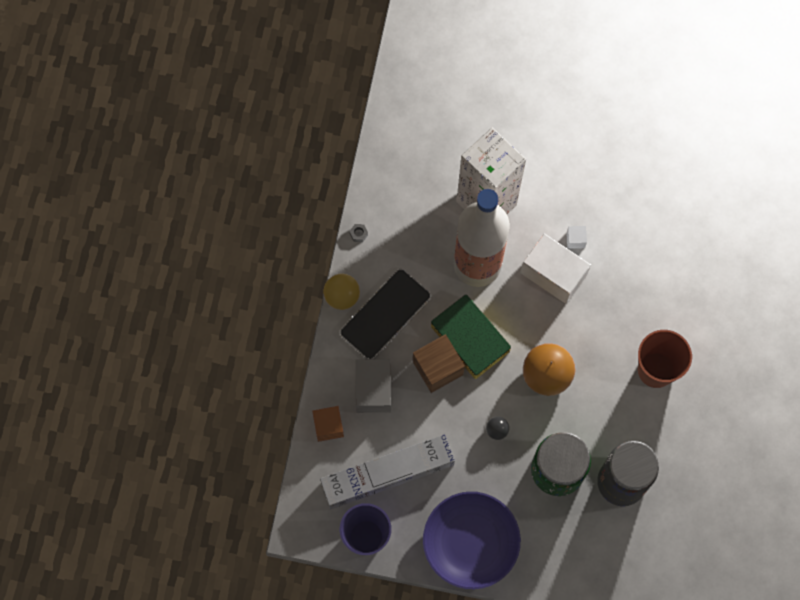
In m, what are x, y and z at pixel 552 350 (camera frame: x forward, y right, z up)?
(2.524, 0.231, -0.077)

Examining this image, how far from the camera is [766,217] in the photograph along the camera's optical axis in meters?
2.660

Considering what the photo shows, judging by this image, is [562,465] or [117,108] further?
[117,108]

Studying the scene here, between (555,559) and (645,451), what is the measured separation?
0.757 feet

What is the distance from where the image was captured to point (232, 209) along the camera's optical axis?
3332 millimetres

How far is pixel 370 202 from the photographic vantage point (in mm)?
2664

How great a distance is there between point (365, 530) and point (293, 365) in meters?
0.778

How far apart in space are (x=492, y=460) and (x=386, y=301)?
29.9cm

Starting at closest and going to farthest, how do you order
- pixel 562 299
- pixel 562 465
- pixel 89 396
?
pixel 562 465 < pixel 562 299 < pixel 89 396

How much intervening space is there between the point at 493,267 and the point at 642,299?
255mm

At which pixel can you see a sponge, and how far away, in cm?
(471, 336), 257.1 cm

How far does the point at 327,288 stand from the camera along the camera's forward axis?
8.446ft

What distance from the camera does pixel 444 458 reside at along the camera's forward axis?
250.9 cm

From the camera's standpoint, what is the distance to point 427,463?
8.223 feet

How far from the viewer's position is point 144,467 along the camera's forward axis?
10.439 feet

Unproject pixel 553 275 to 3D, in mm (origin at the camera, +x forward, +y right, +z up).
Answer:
(2571, 237, 38)

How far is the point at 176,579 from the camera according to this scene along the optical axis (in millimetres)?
3121

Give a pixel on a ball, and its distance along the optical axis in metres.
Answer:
[341, 291], 2.563 metres

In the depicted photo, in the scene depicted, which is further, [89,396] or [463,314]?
[89,396]
